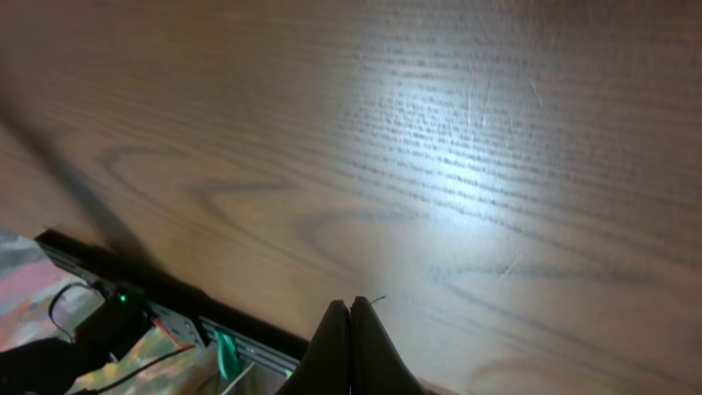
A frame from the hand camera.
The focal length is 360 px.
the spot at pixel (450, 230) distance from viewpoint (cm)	20.1
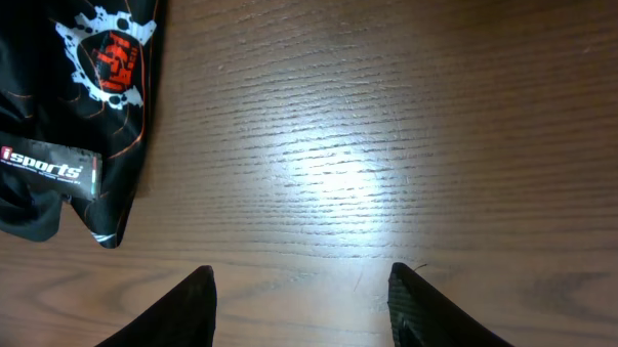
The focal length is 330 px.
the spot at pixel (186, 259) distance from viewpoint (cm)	24.0
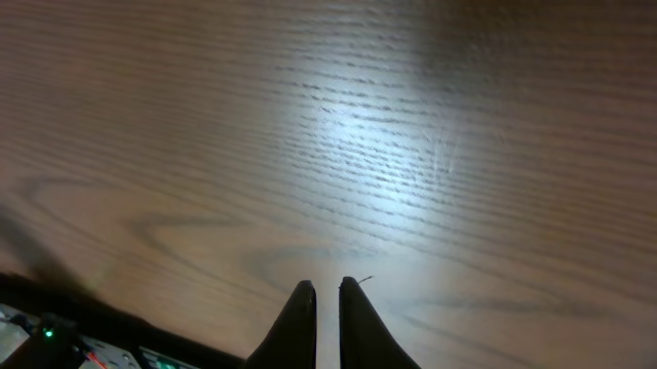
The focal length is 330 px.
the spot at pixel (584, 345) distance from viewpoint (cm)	17.8
